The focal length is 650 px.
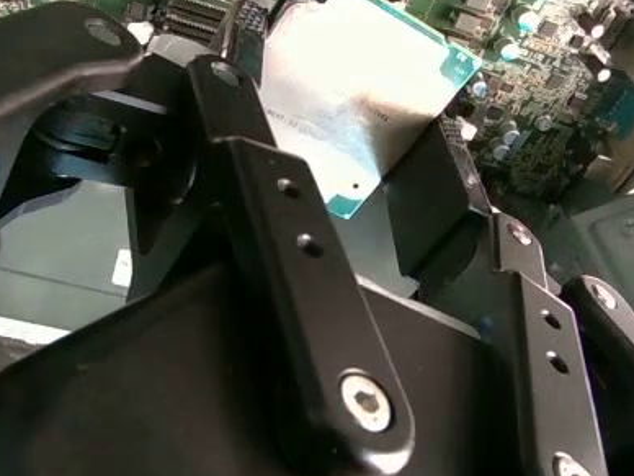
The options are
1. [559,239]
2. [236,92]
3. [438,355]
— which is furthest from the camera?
[559,239]

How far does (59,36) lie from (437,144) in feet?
0.286

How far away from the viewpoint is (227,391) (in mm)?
69

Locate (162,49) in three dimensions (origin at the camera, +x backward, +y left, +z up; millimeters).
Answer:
(-124, 30, 37)

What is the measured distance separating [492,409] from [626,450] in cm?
3.8

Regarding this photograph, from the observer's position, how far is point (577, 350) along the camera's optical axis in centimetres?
9.9

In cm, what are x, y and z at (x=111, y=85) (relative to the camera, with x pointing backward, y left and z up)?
(-10.2, 3.3, 2.4)

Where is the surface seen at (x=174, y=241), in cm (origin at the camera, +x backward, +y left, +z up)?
(-10.2, 2.3, 0.0)

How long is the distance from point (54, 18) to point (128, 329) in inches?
2.30

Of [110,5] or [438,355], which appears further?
[110,5]

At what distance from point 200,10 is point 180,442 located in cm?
23.6

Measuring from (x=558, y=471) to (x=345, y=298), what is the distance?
0.101 ft

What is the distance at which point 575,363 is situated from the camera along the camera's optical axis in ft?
0.316

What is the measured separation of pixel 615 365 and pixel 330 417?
0.073m

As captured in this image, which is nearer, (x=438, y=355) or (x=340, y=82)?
(x=438, y=355)

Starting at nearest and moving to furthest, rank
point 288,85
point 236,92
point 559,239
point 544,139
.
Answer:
point 236,92 → point 288,85 → point 559,239 → point 544,139

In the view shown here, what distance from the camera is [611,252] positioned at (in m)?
0.268

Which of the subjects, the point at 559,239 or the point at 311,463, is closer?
the point at 311,463

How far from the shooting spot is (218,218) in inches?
3.62

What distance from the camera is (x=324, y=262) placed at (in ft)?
0.273

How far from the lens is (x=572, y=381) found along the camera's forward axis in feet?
0.301

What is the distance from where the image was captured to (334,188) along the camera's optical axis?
0.167 meters

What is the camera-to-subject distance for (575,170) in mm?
322
